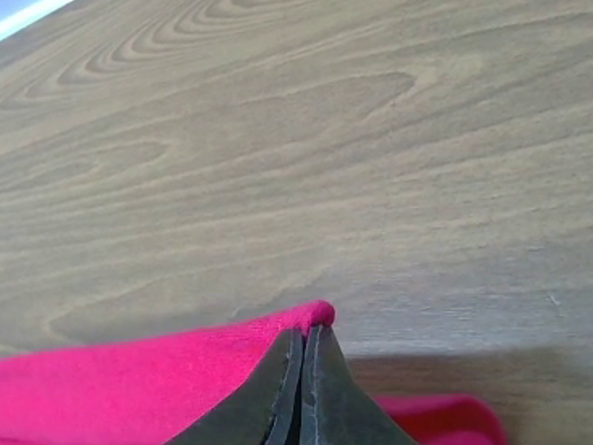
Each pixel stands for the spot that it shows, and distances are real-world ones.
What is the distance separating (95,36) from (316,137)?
231 millimetres

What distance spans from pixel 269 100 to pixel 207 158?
0.044m

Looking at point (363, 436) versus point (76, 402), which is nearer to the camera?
point (363, 436)

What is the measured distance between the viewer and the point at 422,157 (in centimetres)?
23.5

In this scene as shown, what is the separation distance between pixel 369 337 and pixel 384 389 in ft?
0.064

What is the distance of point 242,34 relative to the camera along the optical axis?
12.94 inches

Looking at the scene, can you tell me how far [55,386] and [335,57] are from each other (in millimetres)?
188

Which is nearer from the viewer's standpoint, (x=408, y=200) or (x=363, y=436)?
(x=363, y=436)

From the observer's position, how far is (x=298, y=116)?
284 mm

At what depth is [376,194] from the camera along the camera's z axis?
0.800 ft

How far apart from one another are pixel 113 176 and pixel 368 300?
199 millimetres

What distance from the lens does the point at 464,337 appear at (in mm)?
203

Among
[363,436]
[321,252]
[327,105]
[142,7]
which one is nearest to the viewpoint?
[363,436]

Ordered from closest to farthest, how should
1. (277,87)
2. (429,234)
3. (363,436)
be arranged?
(363,436), (429,234), (277,87)

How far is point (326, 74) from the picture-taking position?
0.281m

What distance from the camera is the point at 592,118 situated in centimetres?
19.6

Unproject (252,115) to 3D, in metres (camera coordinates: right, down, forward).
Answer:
(-0.021, -0.050, 0.306)

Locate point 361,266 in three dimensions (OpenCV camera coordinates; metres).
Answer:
(0.025, 0.017, 0.239)

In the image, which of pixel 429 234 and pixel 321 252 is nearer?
pixel 429 234

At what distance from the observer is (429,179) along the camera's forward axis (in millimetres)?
230

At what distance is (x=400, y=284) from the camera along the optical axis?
0.225m

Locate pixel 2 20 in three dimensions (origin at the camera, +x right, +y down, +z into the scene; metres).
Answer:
(-0.246, -0.169, 0.553)

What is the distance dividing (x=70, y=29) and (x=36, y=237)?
0.155 meters
